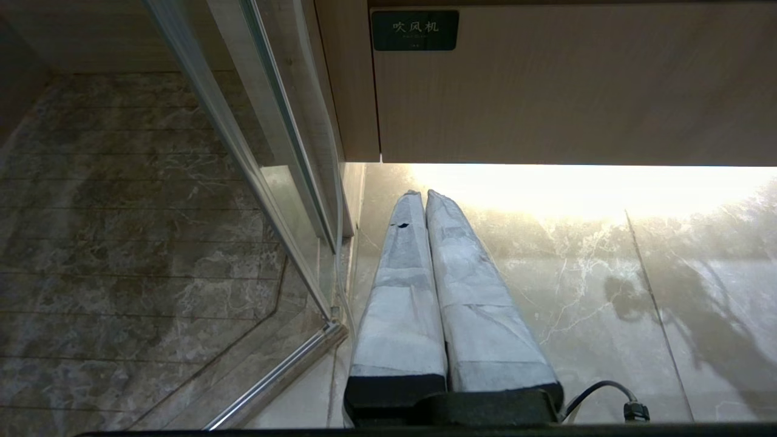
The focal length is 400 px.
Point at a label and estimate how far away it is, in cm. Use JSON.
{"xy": [414, 30], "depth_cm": 43.2}
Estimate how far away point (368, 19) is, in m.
0.424
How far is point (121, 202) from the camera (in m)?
0.790
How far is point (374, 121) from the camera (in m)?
0.550
